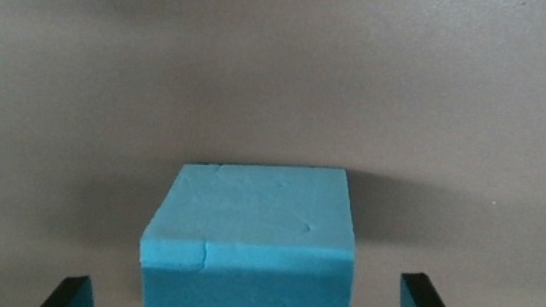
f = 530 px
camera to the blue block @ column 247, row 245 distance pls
Around 14.5 centimeters.
